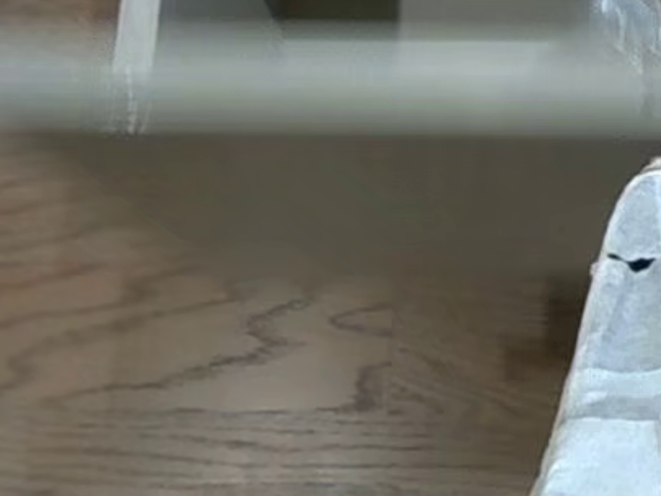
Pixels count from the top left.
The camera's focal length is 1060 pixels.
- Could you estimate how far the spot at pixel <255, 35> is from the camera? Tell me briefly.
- Roughly 21.7 inches from the viewpoint.
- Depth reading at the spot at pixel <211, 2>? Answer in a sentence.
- Its depth is about 19.4 inches.
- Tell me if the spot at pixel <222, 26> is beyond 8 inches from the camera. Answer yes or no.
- Yes
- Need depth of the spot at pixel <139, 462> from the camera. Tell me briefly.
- 38.8 inches or so.
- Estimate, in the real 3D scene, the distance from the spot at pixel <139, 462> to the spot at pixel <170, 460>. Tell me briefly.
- Close to 1.1 inches.
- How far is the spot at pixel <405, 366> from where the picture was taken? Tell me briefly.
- 37.4 inches from the camera.
